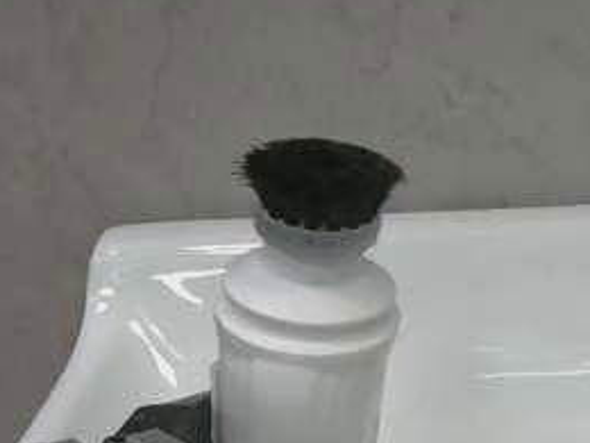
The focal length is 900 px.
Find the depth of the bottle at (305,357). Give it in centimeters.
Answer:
17.6 cm
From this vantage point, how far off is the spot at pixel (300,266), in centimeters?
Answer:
17.9 cm
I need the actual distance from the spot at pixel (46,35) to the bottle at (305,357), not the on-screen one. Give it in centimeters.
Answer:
21.7 cm
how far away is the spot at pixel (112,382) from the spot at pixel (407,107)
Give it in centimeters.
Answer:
14.6 cm
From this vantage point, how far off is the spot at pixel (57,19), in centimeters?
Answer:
34.2 cm
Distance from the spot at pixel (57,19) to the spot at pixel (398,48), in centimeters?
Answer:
12.8 cm
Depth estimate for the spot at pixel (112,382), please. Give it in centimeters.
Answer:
31.6 cm
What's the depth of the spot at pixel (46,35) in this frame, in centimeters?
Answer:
34.5 cm
